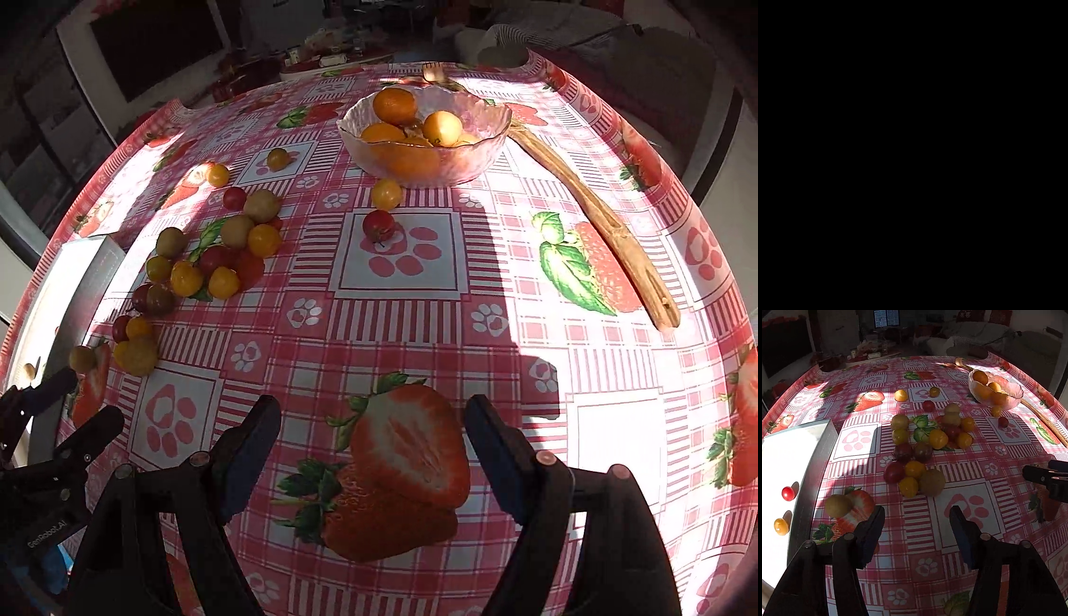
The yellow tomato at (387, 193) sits 17 cm from the camera.
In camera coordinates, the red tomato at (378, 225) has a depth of 16 cm.
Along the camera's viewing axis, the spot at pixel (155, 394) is 14 cm out.
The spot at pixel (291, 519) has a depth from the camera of 11 cm.
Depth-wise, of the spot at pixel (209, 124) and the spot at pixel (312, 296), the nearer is the spot at pixel (312, 296).
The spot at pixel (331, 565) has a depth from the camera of 9 cm.
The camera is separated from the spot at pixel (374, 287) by 16 cm.
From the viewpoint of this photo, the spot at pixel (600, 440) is 10 cm away.
